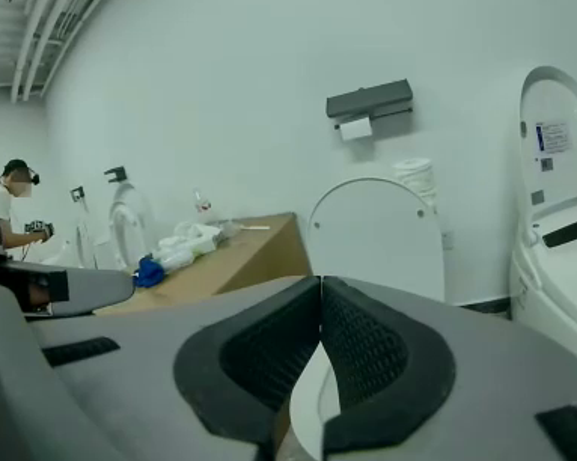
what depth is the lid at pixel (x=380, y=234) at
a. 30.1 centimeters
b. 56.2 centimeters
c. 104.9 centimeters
b
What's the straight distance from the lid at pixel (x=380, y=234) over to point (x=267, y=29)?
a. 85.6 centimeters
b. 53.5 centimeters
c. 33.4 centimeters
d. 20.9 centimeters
a
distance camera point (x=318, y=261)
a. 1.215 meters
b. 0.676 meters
b
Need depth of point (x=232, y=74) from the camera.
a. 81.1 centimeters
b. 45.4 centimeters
a
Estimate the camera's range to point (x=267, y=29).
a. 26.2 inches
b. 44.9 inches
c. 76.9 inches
a
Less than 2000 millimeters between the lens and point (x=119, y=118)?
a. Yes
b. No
a
